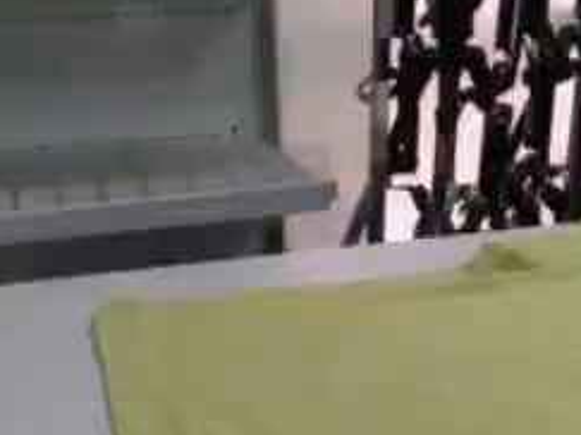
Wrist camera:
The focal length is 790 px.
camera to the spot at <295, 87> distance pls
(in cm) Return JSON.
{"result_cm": 140.7}
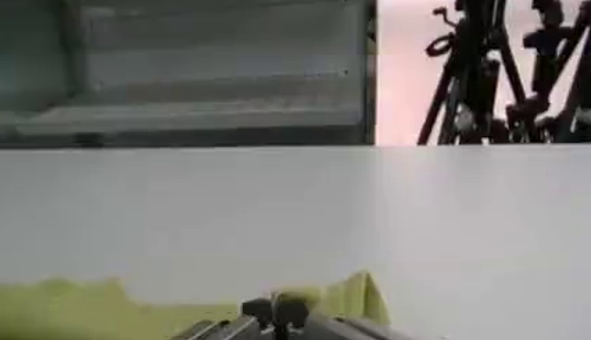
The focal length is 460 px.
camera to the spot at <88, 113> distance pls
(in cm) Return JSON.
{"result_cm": 119.9}
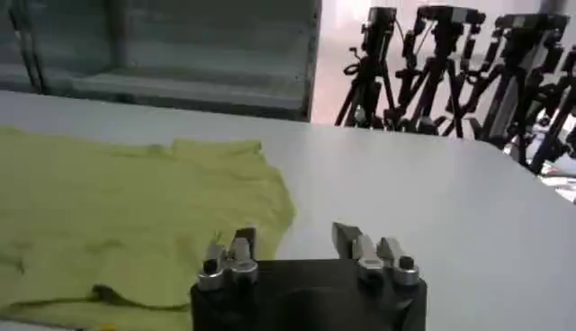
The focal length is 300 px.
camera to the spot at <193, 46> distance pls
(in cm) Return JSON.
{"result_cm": 138.7}
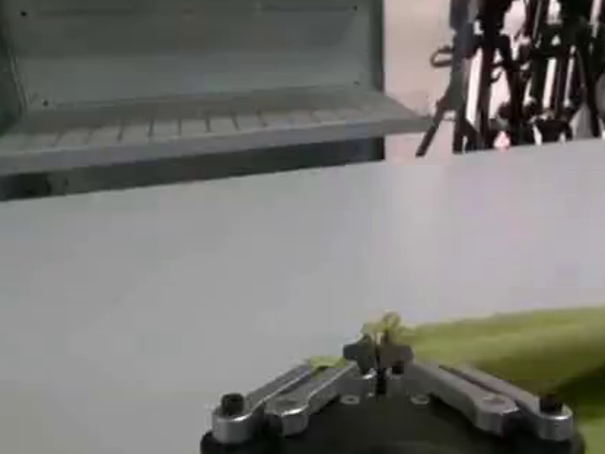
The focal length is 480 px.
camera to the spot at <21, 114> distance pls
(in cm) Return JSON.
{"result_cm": 117.4}
